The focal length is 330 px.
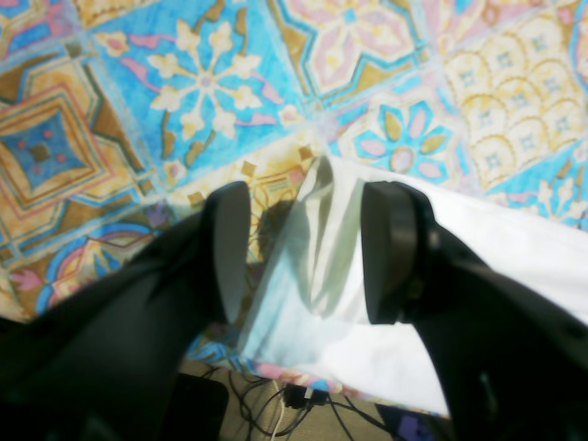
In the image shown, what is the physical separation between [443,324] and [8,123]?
21.3cm

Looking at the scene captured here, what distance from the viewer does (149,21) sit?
17.6 cm

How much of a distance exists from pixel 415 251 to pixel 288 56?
0.480 ft

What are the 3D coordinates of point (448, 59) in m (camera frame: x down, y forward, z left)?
(-0.099, 0.198, -0.095)

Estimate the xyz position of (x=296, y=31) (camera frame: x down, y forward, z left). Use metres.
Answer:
(-0.105, 0.185, -0.002)

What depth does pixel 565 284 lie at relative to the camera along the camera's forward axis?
0.227m

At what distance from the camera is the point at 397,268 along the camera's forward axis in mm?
85

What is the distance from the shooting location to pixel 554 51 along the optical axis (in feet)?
0.678

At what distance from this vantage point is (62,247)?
0.588ft

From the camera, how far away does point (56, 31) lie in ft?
0.561

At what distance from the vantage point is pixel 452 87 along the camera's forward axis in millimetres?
200

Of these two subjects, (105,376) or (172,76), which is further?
(172,76)

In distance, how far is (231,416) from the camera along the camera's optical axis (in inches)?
40.54

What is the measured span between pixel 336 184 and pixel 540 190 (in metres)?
0.145

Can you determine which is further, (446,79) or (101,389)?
(446,79)

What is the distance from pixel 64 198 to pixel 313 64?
5.90 inches

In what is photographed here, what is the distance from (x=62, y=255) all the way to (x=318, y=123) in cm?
15.3

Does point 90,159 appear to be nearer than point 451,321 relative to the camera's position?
No

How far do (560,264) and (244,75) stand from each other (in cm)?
24.9

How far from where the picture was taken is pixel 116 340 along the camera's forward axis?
0.065 metres

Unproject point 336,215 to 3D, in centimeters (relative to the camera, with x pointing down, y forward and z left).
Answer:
(-0.3, 19.4, -2.5)
